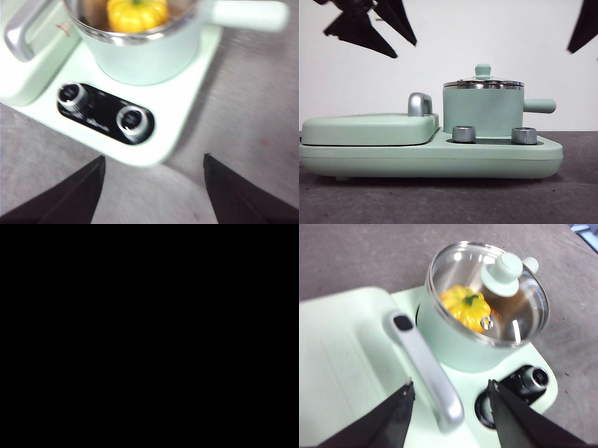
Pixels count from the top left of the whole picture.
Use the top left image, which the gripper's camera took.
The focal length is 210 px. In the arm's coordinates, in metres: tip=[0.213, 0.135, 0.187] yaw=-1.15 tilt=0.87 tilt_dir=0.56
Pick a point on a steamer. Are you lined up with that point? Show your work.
Steamer: pixel (145, 58)
Spot straight below the gripper: (174, 195)
Error right in the picture ~ -0.018 m
Error up in the picture ~ 0.122 m
Picture right, in the arm's axes = (cos(yaw), sin(yaw)) = (cos(-1.15), sin(-1.15)) = (0.408, -0.913)
Picture up, in the arm's axes = (-sin(yaw), cos(yaw)) = (0.913, 0.408)
Move = error right * picture right + error up * picture up = -0.018 * (0.408, -0.913) + 0.122 * (0.913, 0.408) = (0.104, 0.066) m
Target = tip + move = (0.213, 0.135) + (0.104, 0.066) = (0.317, 0.201) m
Length of the move = sqrt(0.104**2 + 0.066**2) = 0.123 m
Lined up (within 0.02 m)? 0.123 >= 0.02, so no
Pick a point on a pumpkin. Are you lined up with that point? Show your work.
Pumpkin: pixel (136, 14)
Spot straight below the gripper: (174, 195)
Error right in the picture ~ -0.031 m
Error up in the picture ~ 0.193 m
Picture right, in the arm's axes = (cos(yaw), sin(yaw)) = (cos(-1.15), sin(-1.15)) = (0.408, -0.913)
Picture up, in the arm's axes = (-sin(yaw), cos(yaw)) = (0.913, 0.408)
Move = error right * picture right + error up * picture up = -0.031 * (0.408, -0.913) + 0.193 * (0.913, 0.408) = (0.164, 0.107) m
Target = tip + move = (0.213, 0.135) + (0.164, 0.107) = (0.377, 0.242) m
Length of the move = sqrt(0.164**2 + 0.107**2) = 0.196 m
Lined up (within 0.02 m)? 0.196 >= 0.02, so no
